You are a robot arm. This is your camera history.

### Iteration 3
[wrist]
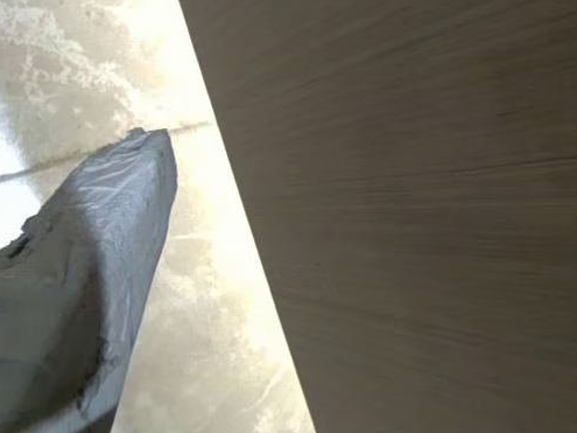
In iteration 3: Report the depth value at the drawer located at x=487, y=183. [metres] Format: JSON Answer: {"estimate_m": 0.184}

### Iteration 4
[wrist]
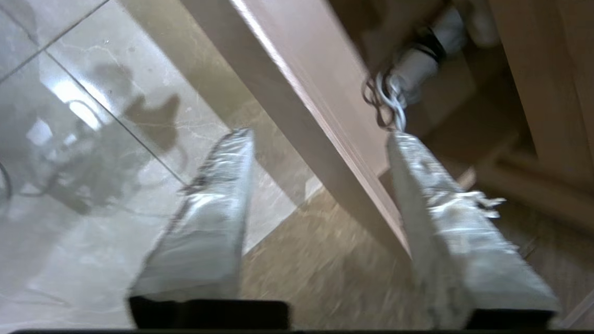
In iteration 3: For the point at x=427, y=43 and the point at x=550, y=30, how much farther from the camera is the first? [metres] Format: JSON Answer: {"estimate_m": 0.035}
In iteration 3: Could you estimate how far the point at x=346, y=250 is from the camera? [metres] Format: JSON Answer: {"estimate_m": 0.265}

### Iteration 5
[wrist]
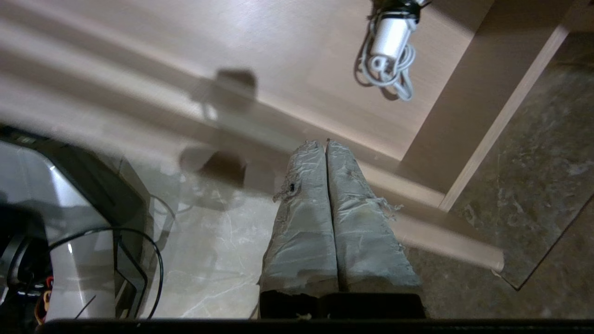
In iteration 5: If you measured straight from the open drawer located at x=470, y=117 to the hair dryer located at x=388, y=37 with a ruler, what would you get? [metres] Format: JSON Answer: {"estimate_m": 0.148}
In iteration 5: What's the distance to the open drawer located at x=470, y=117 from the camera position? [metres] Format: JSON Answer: {"estimate_m": 0.386}
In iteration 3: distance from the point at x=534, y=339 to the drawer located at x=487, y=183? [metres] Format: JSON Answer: {"estimate_m": 0.041}
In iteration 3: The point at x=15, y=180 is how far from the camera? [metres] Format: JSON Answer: {"estimate_m": 0.520}
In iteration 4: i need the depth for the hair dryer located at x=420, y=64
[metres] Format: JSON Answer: {"estimate_m": 0.476}
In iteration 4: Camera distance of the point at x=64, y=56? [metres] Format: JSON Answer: {"estimate_m": 0.552}
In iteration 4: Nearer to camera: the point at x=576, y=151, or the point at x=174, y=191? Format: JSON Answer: {"estimate": "point at x=576, y=151"}
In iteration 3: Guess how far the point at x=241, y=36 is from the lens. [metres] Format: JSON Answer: {"estimate_m": 0.287}
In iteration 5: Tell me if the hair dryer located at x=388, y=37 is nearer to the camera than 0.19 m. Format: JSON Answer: {"estimate": false}
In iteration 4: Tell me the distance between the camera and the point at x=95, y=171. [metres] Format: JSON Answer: {"estimate_m": 0.625}
